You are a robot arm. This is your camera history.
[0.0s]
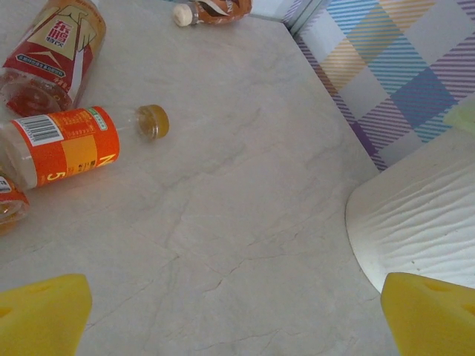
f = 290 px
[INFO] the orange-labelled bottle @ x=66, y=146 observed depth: 24.4 centimetres
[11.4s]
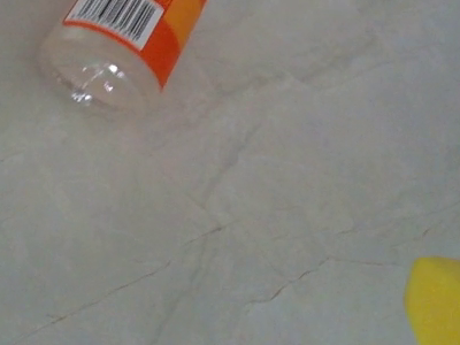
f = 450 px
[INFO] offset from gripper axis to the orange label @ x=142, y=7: Left 1.5 centimetres, up 2.7 centimetres
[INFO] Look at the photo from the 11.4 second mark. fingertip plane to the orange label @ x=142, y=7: 12.8 centimetres
